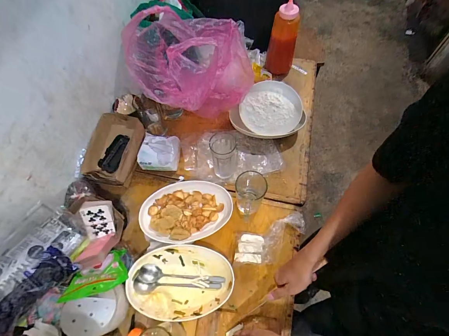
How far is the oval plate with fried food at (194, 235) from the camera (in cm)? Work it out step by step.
Edges: (138, 218), (233, 205)
Physical span ≈ 25.3 cm
Apparent span = √((233 - 138)² + (218 - 205)²) = 96 px
Focal length ≈ 240 px
Depth = focal length × physical span / apparent span = 240 × 25.3 / 96 = 63.2 cm
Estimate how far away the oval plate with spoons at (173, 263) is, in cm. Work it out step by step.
Edges: (125, 283), (234, 282)
Physical span ≈ 25.5 cm
Apparent span = √((234 - 125)² + (283 - 282)²) = 109 px
Depth = focal length × physical span / apparent span = 240 × 25.5 / 109 = 56.1 cm
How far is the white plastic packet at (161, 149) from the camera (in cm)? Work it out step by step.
Edges: (137, 154), (180, 154)
Physical span ≈ 12.6 cm
Apparent span = 180 - 137 = 43 px
Depth = focal length × physical span / apparent span = 240 × 12.6 / 43 = 70.3 cm
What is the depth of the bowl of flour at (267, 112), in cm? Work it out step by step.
Edges: (229, 116), (306, 116)
Physical span ≈ 24.5 cm
Apparent span = 306 - 229 = 77 px
Depth = focal length × physical span / apparent span = 240 × 24.5 / 77 = 76.4 cm
